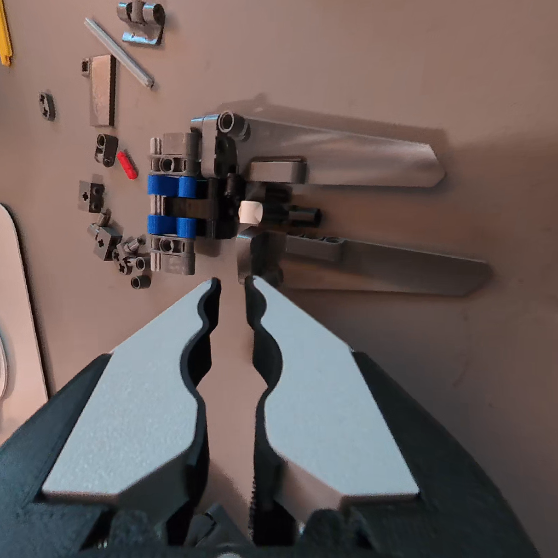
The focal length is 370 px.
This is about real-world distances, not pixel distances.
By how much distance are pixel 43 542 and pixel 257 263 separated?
11.4 centimetres

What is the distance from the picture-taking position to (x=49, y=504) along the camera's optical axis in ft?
0.17

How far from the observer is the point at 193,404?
75mm

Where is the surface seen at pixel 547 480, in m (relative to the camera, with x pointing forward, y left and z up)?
(0.125, -0.084, -0.066)

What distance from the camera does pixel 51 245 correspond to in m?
0.23

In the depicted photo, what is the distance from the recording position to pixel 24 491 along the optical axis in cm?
5.4

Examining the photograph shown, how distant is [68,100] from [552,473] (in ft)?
0.91

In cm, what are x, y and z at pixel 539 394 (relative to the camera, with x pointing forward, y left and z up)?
(12.5, -7.9, -3.8)

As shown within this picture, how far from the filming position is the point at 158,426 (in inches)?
2.72

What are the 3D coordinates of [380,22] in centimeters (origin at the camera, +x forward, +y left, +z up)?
(13.9, -3.0, 8.3)

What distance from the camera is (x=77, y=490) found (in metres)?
0.06

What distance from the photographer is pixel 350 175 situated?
0.458 ft

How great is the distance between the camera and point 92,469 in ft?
0.19

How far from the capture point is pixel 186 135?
14.8 centimetres
